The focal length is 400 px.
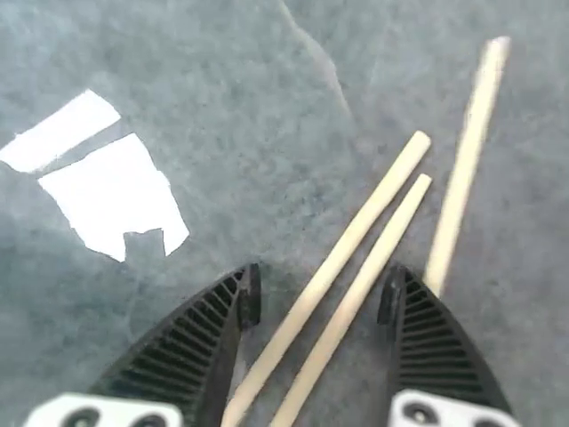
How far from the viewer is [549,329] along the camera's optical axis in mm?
136

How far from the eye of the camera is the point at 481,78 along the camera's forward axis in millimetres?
134

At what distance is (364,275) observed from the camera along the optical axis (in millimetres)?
138

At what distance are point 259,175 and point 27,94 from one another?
0.088m

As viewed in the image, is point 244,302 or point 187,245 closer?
point 244,302

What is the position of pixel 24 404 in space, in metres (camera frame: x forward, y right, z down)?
(0.148, -0.094, 0.072)

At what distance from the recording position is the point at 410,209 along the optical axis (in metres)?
0.136

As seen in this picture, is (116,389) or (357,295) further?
(357,295)

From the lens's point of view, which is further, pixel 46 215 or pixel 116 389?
pixel 46 215

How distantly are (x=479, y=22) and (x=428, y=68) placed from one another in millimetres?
22

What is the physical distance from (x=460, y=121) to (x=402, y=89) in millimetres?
22

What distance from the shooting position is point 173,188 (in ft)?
0.470

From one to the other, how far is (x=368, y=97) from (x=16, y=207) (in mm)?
131

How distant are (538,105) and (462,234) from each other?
0.160ft

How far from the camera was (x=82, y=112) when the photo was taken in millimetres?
144

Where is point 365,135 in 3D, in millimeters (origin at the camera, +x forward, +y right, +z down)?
(138, 30, -25)

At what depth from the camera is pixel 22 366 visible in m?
0.148

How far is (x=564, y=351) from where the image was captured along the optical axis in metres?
0.136

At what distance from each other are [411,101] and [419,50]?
1.7cm

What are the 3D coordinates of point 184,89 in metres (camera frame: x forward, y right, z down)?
(0.142, -0.033, -0.042)

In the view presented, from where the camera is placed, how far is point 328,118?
139 millimetres

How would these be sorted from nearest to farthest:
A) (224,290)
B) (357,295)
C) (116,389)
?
(116,389), (224,290), (357,295)

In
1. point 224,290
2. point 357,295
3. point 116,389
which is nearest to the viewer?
point 116,389
